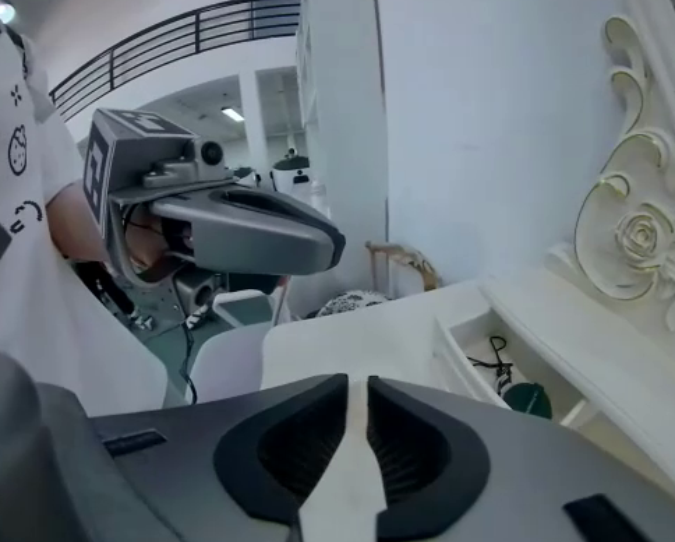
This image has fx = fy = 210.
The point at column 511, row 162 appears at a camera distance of 267 mm.
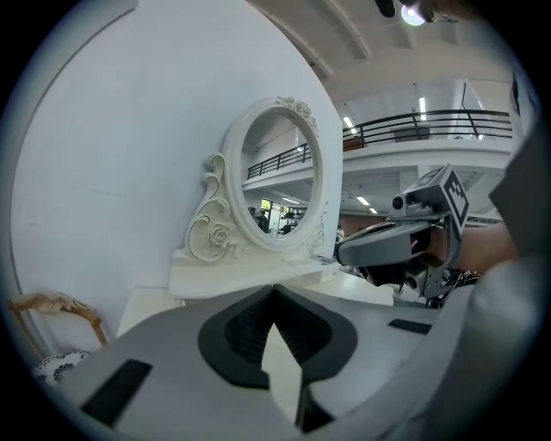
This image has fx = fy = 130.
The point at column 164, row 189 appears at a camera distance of 291 mm.
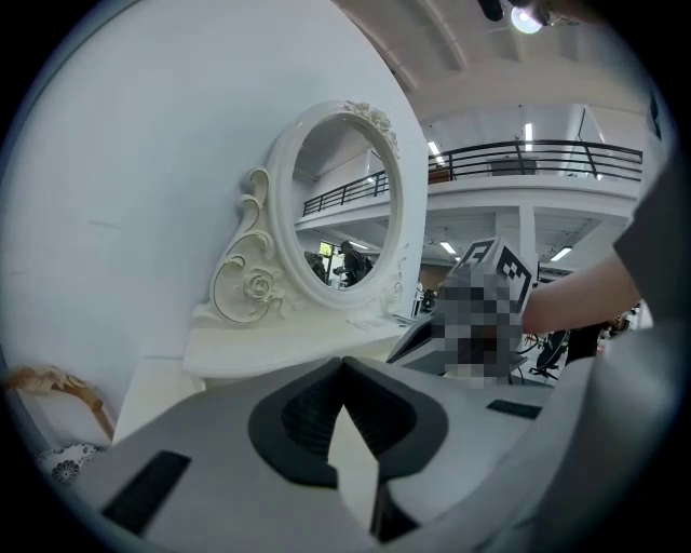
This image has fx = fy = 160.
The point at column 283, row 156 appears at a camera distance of 288 mm.
